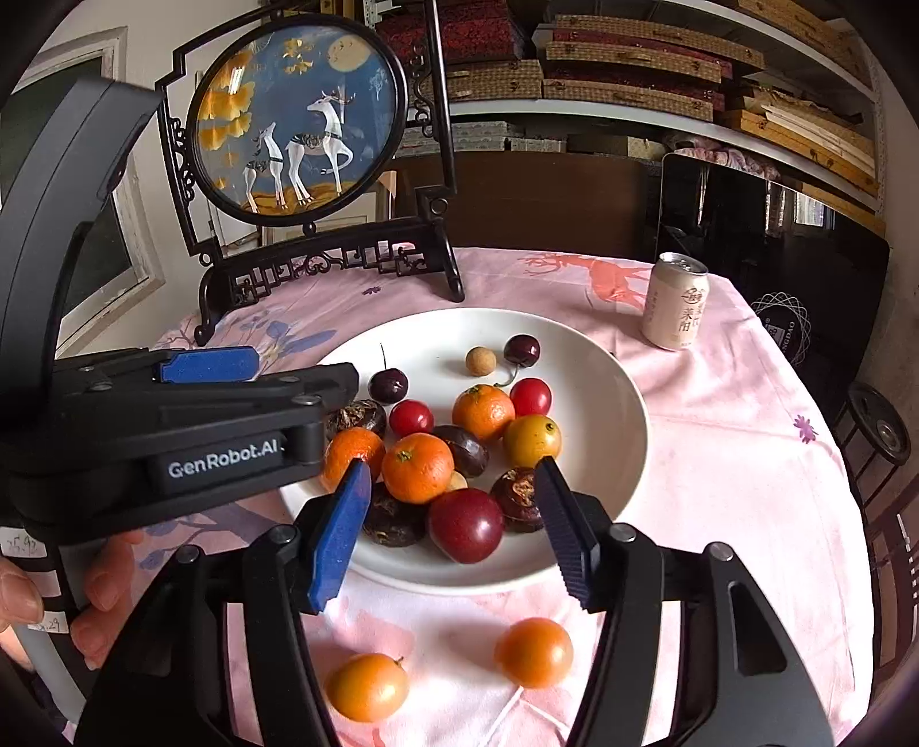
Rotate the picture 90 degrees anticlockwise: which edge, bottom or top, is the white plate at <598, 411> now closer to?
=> top
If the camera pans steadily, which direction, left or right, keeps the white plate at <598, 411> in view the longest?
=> right
